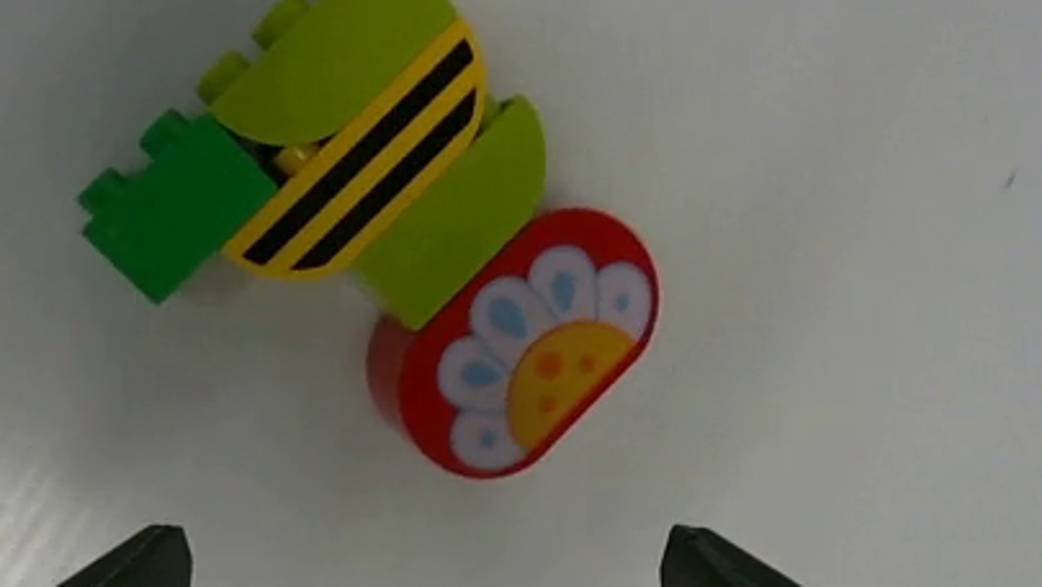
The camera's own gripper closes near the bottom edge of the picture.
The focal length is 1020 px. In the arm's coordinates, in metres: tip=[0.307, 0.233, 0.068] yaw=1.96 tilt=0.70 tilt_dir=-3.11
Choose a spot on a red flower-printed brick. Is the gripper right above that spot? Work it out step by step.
Red flower-printed brick: pixel (518, 338)
Spot straight below the gripper: (316, 435)
Error right in the image ≈ 0.037 m
Error up in the image ≈ 0.025 m
Image right, in the arm's axes = (cos(yaw), sin(yaw)) = (cos(1.96), sin(1.96)) = (-0.379, 0.925)
Image up, in the arm's axes = (-sin(yaw), cos(yaw)) = (-0.925, -0.379)
Move = error right · image right + error up · image up = 0.037 · (-0.379, 0.925) + 0.025 · (-0.925, -0.379) = (-0.037, 0.025) m
Goal = tip + move = (0.307, 0.233) + (-0.037, 0.025) = (0.270, 0.258) m
Distance to move = √((-0.037)² + 0.025²) = 0.045 m
Lined up (within 0.02 m)? 0.045 ≥ 0.02, so no
